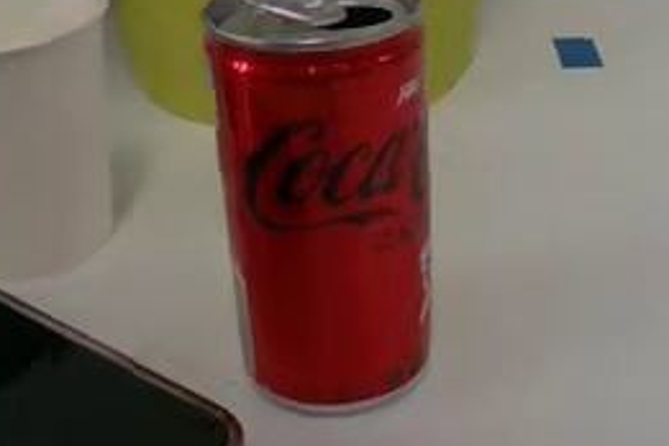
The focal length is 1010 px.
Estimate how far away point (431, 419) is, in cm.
26.2
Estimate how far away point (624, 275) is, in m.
0.314
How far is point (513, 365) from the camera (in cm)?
27.9
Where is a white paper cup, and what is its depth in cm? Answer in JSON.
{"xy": [6, 106], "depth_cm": 29.6}
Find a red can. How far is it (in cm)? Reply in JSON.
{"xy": [324, 111], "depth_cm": 21.9}
